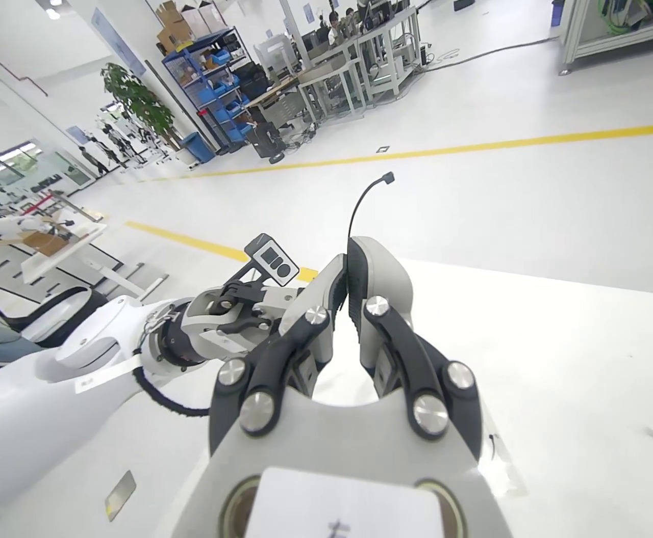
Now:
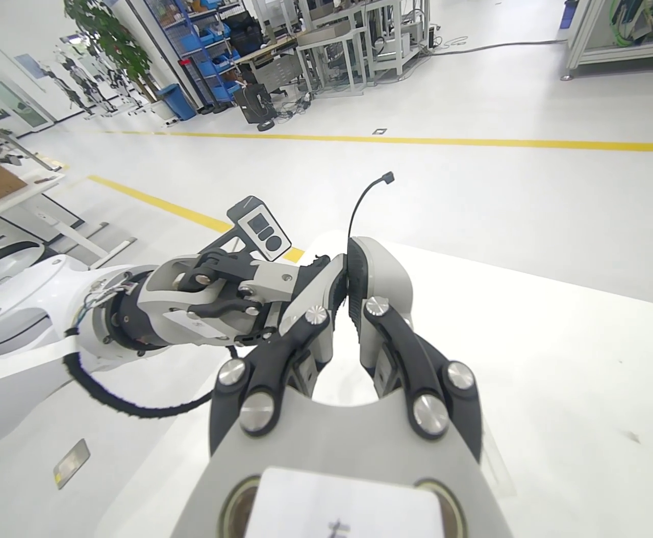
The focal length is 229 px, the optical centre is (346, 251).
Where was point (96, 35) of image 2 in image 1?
[128, 102]
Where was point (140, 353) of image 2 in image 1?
[183, 369]
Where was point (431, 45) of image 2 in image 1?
[424, 62]
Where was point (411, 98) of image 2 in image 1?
[410, 113]
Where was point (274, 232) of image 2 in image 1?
[283, 261]
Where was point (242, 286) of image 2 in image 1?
[255, 307]
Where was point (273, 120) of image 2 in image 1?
[282, 153]
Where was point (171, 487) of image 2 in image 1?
hidden
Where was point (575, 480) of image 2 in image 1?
[586, 476]
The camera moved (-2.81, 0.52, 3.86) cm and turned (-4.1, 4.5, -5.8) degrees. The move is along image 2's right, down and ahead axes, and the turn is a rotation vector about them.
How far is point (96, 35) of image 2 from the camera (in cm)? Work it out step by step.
In image 1: (128, 102)
Lens distortion: too large to triangulate
Depth ≈ 358.8 cm
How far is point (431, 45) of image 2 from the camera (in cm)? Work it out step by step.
In image 1: (424, 62)
Lens distortion: small
Corrected for the turn = (424, 62) rotated by (4.1, -4.5, 5.8) degrees = (429, 47)
Shift in x = 429 − 431 = -2 px, too small to triangulate
Depth ≈ 355.5 cm
